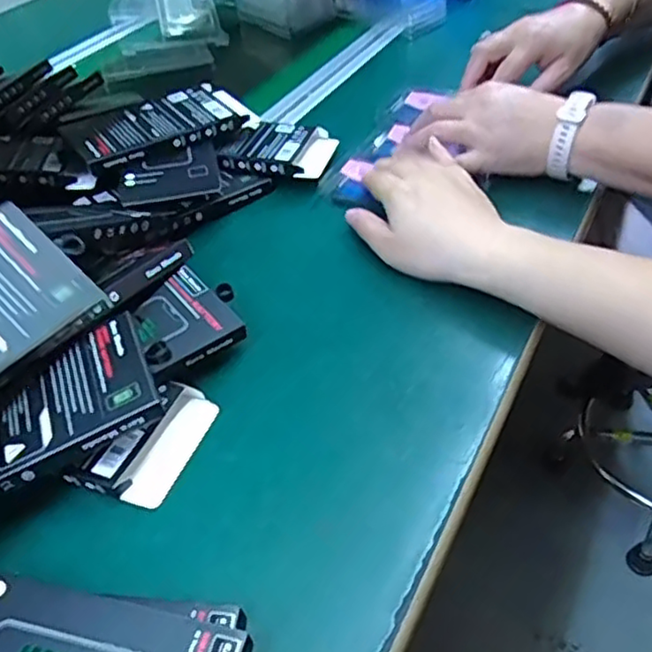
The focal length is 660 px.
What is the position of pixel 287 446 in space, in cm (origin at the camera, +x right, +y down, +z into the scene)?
(-2.2, 6.8, 37.5)

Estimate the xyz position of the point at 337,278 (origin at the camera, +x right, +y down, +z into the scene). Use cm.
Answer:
(0.8, -3.6, 49.9)

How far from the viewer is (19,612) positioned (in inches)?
11.35

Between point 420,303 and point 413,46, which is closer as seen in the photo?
point 420,303

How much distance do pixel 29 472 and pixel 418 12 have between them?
0.72 metres

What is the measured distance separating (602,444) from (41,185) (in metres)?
0.95

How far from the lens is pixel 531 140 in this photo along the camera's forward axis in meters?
0.53

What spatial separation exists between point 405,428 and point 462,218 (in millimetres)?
157

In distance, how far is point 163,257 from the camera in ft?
1.45

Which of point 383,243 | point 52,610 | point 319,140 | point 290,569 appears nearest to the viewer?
point 52,610

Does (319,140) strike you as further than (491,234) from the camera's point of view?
Yes

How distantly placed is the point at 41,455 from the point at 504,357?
266 mm

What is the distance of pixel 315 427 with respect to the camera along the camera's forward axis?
15.12 inches

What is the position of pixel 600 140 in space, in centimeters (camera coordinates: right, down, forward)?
(20.7, -14.0, 50.1)

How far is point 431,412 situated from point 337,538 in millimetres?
95

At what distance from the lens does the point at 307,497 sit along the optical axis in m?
0.35

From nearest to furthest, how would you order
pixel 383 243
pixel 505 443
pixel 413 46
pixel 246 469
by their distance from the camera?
pixel 246 469 → pixel 383 243 → pixel 413 46 → pixel 505 443

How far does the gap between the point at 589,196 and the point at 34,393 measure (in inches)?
17.31

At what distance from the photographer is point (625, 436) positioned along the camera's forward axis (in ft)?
3.55

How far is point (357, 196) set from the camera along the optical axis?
54.6cm

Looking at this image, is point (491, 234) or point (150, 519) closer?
point (150, 519)

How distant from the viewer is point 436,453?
36.5 centimetres

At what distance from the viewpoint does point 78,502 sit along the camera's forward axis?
0.35 meters
